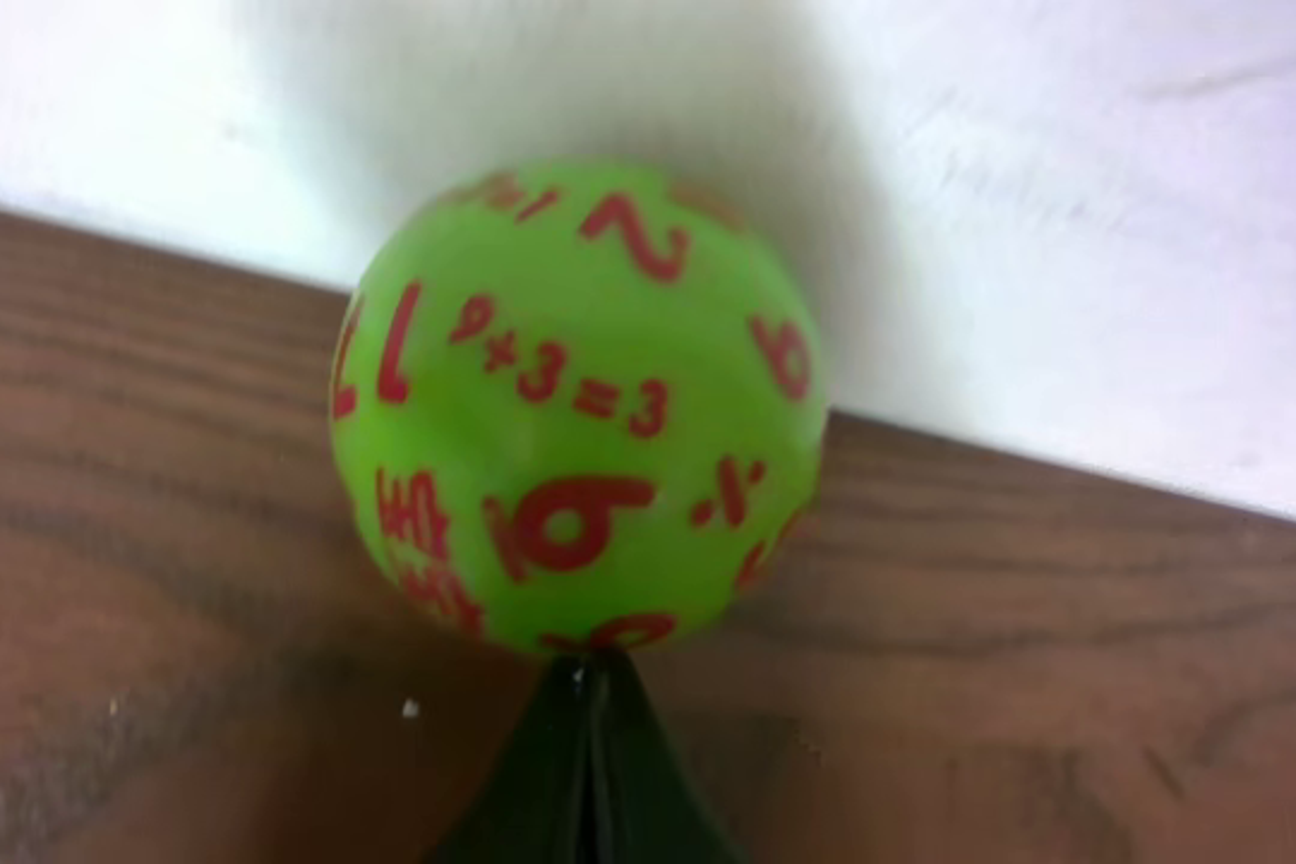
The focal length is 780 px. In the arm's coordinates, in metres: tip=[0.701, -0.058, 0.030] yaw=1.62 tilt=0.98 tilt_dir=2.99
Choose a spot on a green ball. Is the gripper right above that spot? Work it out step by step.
Green ball: at (577, 428)
Spot straight below the gripper: (515, 755)
Offset right in the picture: about -0.010 m, after correcting for the viewing angle (in raw pixels, the point is right of the landing spot)
Offset up in the picture: about 0.022 m
Picture right, in the arm's axes = (cos(yaw), sin(yaw)) = (cos(1.62), sin(1.62)) = (-0.049, 0.999)
Picture up, in the arm's axes = (-sin(yaw), cos(yaw)) = (-0.999, -0.049)
Move = offset right * picture right + offset up * picture up = -0.010 * (-0.049, 0.999) + 0.022 * (-0.999, -0.049) = (-0.021, -0.011) m
New position = tip + move = (0.701, -0.058) + (-0.021, -0.011) = (0.680, -0.069) m
Length of the move = sqrt((-0.021)^2 + (-0.011)^2) = 0.024 m
Lined up (within 0.02 m)? 0.024 >= 0.02, so no
